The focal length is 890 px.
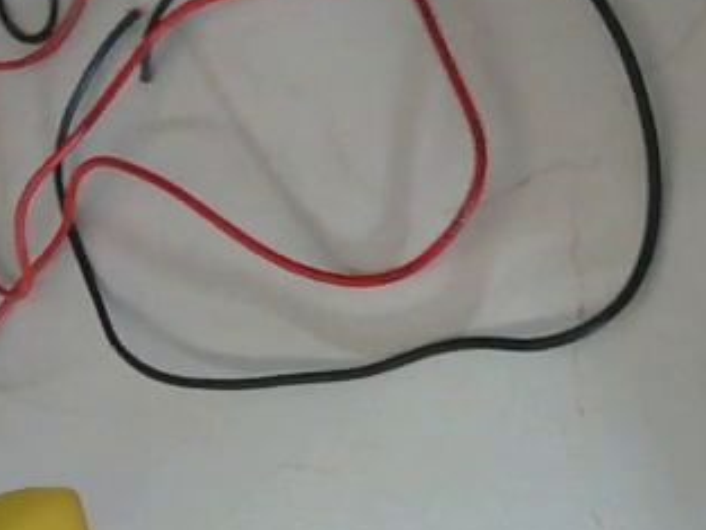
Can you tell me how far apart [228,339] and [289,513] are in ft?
0.17

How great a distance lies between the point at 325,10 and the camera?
247 mm

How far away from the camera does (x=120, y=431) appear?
30.0 cm

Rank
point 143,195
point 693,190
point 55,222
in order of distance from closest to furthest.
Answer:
point 693,190, point 143,195, point 55,222

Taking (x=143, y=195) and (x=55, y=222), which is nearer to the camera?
(x=143, y=195)

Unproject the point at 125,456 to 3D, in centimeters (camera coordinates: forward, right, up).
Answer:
(29.9, -7.2, -6.1)

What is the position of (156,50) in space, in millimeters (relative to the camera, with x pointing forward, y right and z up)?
(289, -62, 69)

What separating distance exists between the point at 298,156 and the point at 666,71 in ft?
0.35

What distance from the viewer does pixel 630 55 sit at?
0.634 ft

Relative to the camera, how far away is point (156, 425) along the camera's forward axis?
28.9 cm

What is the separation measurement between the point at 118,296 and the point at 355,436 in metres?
0.10

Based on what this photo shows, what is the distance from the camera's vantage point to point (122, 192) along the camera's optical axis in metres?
0.30

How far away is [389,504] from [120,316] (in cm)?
11.5

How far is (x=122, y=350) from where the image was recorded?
0.30m

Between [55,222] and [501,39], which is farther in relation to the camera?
[55,222]

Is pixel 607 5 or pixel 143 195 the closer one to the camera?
pixel 607 5

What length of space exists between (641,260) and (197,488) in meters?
0.16

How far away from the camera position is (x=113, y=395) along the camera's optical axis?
30.2cm

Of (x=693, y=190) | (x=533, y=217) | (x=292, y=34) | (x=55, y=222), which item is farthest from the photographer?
(x=55, y=222)

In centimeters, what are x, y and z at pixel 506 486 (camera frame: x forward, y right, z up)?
(21.6, 3.8, -5.4)

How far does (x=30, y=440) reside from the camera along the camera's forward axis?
0.33 metres

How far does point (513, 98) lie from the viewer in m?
0.21

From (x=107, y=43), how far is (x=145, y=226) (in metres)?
0.06
